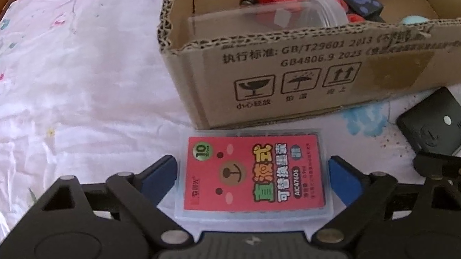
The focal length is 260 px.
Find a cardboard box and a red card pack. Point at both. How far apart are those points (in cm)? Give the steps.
Cardboard box: at (278, 75), depth: about 12.7 cm
Red card pack: at (250, 172), depth: about 14.5 cm
Difference in the image plane: about 5.5 cm
Depth difference = 14.5 - 12.7 = 1.8 cm
Distance = sqrt(difference in the image plane^2 + depth difference^2) = sqrt(5.5^2 + 1.8^2) = 5.8 cm
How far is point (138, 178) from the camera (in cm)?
10.2
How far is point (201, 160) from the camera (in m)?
0.149
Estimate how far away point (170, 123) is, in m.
0.169
